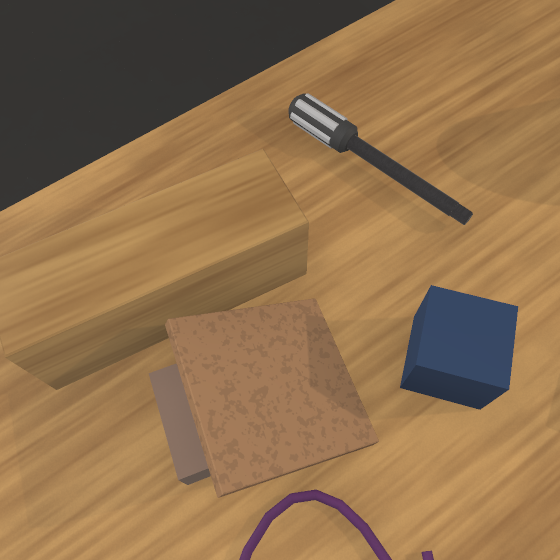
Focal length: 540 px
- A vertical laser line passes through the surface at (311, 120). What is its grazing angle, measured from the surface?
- 37 degrees
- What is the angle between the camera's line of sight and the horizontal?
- 64 degrees
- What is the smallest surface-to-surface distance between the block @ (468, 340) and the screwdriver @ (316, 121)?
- 2in
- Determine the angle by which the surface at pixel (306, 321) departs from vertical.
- 63 degrees
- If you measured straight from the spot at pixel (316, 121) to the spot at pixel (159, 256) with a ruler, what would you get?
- 6in
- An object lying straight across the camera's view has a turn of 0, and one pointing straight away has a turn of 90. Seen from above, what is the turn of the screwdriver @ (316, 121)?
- 42 degrees
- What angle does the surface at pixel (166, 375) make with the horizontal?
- 0 degrees
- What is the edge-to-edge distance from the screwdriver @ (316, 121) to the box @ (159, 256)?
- 2in
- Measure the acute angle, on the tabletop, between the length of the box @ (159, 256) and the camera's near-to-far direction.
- 66 degrees
